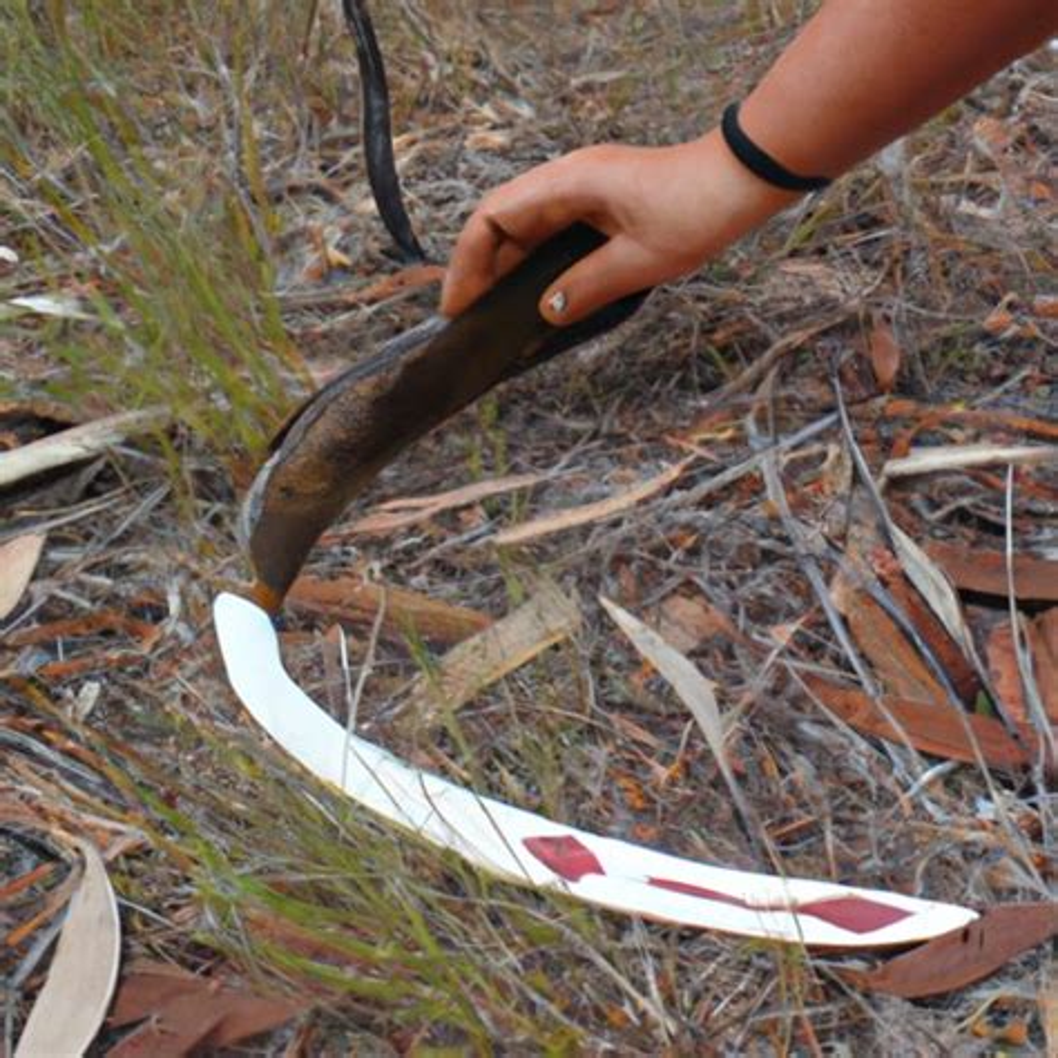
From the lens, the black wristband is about 121 cm away.
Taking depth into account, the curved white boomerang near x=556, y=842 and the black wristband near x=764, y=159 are 34 cm apart.
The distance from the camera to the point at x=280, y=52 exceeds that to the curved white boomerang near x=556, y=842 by 60 cm.
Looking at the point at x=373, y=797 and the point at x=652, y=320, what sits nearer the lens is the point at x=373, y=797.
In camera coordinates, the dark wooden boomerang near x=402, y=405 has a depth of 138 cm.
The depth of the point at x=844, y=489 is 146 cm.
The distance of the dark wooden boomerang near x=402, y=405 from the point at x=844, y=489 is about 26 cm.
